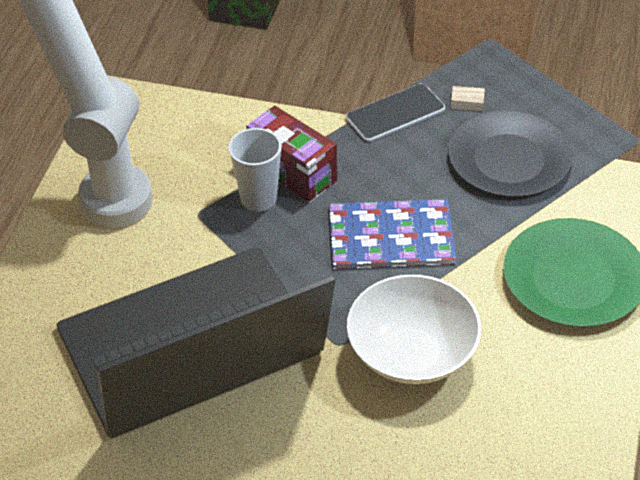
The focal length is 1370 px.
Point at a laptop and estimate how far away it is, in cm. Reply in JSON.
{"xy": [198, 351], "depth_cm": 170.0}
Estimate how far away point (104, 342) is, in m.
1.888
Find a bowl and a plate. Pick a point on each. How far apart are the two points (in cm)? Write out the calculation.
Bowl: pixel (413, 328), depth ≈ 190.8 cm
Plate: pixel (574, 271), depth ≈ 197.3 cm
Difference in the image plane ≈ 24.8 cm
Depth difference = 197.3 - 190.8 = 6.5 cm
Total distance = √(difference in the image plane² + depth difference²) = √(24.8² + 6.5²) = 25.6 cm
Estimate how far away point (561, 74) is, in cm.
354.4
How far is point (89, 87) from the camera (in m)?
1.881
